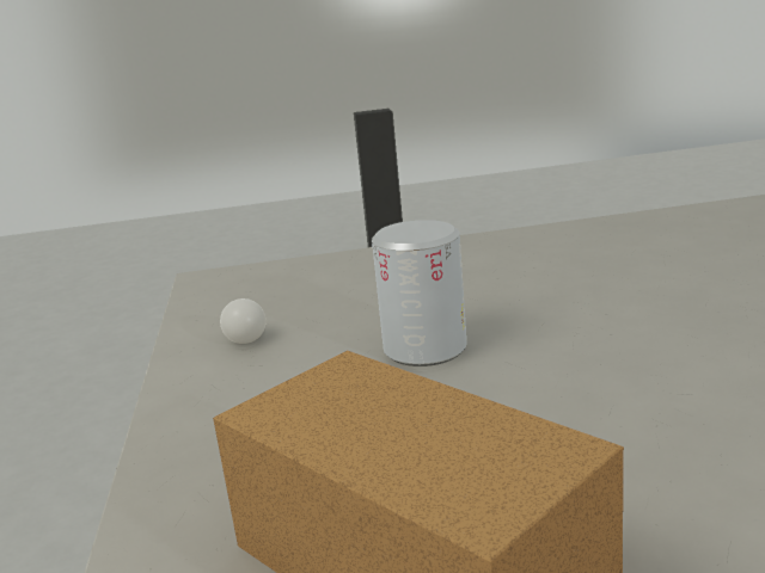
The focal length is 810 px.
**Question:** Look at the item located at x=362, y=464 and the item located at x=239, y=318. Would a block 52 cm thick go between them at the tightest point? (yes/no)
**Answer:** No.

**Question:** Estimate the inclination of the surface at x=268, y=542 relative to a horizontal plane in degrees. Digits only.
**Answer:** 90

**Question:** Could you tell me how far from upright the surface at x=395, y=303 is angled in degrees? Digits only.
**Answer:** 0

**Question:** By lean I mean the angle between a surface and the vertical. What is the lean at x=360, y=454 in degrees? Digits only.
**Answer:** 90

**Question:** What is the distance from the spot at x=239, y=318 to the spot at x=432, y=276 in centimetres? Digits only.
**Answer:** 20

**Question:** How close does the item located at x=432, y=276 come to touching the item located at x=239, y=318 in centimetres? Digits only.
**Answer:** 12

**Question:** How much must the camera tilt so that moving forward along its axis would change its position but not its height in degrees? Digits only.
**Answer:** 21

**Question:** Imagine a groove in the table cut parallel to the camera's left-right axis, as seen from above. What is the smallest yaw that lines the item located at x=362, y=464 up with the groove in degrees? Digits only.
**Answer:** 45

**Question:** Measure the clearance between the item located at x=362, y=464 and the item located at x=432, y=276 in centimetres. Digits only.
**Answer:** 15

